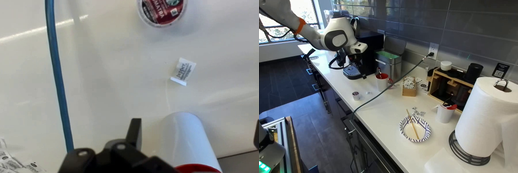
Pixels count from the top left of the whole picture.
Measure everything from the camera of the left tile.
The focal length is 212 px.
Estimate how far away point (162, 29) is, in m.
0.265
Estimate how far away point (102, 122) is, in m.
0.350
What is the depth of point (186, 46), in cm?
27.8
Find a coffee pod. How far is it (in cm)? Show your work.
Location: (162, 9)
Opposite edges: (140, 13), (182, 13)
Size in the image = 182 - 140 = 42 px
Real size: about 4.2 cm
Distance from the camera = focal length * real size / size in the image = 212 * 4.2 / 42 = 21.2 cm
